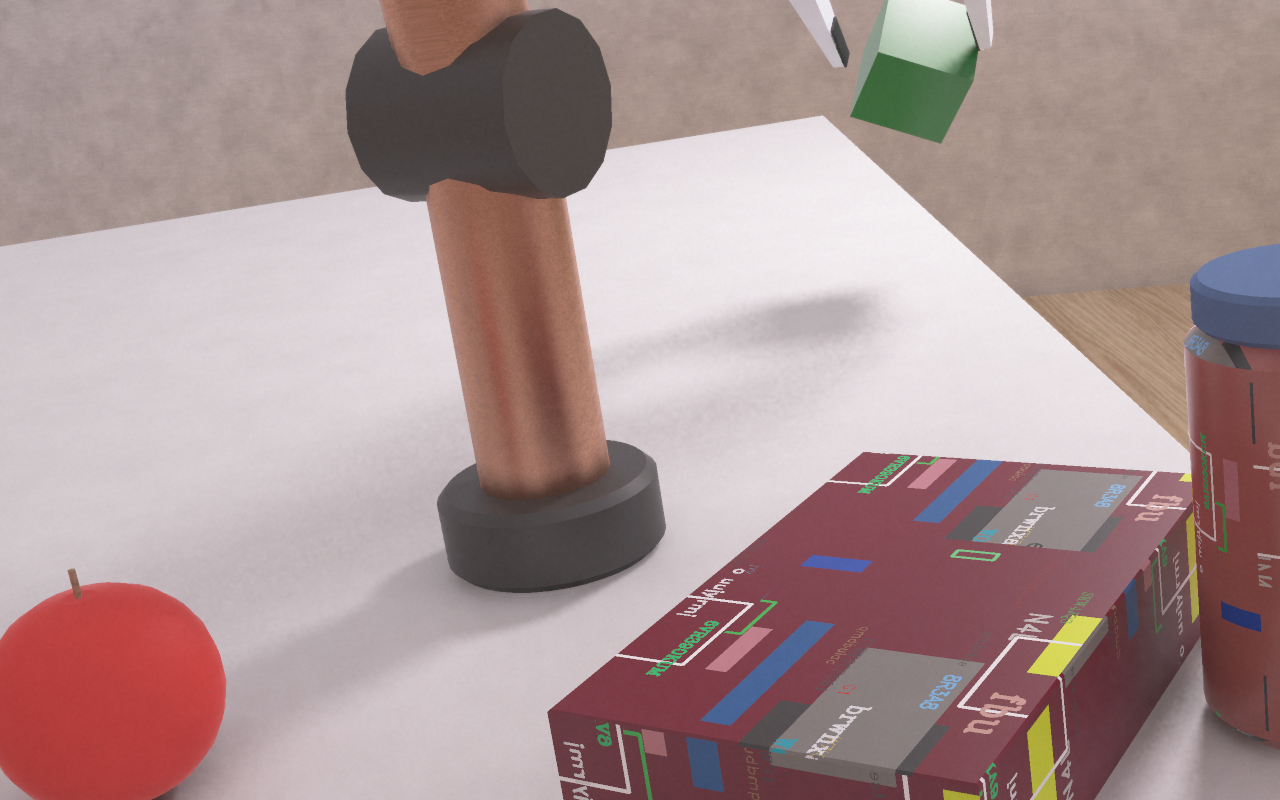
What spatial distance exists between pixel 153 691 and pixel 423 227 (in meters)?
0.969

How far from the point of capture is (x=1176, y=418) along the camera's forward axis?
2609mm

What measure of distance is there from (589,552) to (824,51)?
1.467ft

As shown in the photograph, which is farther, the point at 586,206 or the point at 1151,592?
the point at 586,206

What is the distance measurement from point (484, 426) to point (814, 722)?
0.281 meters

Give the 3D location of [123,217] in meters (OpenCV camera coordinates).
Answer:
(-1.093, -0.386, 3.726)

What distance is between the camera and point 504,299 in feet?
2.317

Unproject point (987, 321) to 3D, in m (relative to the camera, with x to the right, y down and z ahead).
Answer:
(0.197, -0.045, 0.998)

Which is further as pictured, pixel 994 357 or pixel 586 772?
pixel 994 357

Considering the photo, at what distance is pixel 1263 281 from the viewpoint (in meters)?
0.500

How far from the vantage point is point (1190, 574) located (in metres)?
0.591

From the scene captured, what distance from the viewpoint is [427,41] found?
26.55 inches

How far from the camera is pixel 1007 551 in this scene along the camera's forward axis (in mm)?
575

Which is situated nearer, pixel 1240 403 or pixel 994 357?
pixel 1240 403

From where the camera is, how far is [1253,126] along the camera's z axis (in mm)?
3144

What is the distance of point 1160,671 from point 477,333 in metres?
0.299

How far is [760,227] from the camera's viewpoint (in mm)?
1315

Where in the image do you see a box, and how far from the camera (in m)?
(907, 644), 0.523 m
